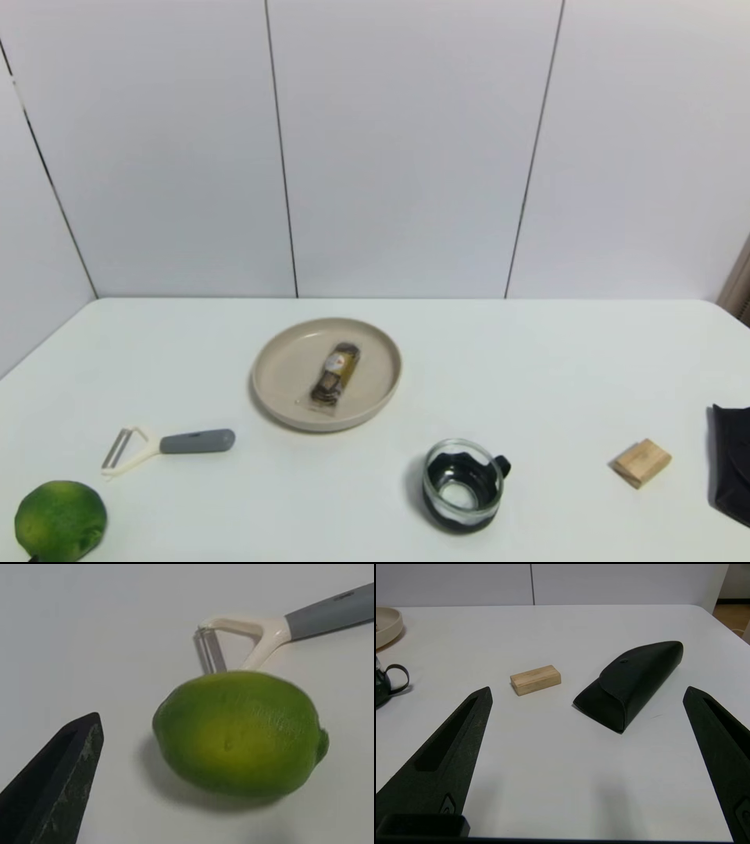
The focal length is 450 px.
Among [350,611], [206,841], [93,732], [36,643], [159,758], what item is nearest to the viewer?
[93,732]

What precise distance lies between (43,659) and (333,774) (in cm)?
23.9

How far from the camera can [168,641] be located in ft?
1.106

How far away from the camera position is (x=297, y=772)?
0.197 m

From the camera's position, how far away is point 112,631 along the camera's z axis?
14.21 inches

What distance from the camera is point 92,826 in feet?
0.816

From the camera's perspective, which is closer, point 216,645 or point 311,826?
point 311,826

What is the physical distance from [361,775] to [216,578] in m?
0.214

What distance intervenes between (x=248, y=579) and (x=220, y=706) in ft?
0.658

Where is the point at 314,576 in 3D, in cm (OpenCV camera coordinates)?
(9.9, -9.9, 34.6)

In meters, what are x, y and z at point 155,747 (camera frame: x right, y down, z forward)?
(-0.018, 0.027, 0.275)

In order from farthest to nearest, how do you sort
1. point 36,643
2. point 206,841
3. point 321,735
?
point 36,643
point 206,841
point 321,735

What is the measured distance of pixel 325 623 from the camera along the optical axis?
29.2 centimetres

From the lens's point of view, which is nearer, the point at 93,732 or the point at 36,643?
the point at 93,732

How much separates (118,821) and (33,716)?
11.4cm

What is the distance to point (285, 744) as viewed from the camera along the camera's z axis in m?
0.191

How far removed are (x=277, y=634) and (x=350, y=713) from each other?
76 mm

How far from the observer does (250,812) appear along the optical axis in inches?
9.05

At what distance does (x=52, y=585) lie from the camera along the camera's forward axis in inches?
16.93

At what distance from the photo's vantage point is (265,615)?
0.333 metres

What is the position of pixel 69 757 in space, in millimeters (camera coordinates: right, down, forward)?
(-26, 12, 102)

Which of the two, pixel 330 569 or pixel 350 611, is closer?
pixel 350 611

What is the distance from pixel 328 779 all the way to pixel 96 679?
18.0cm
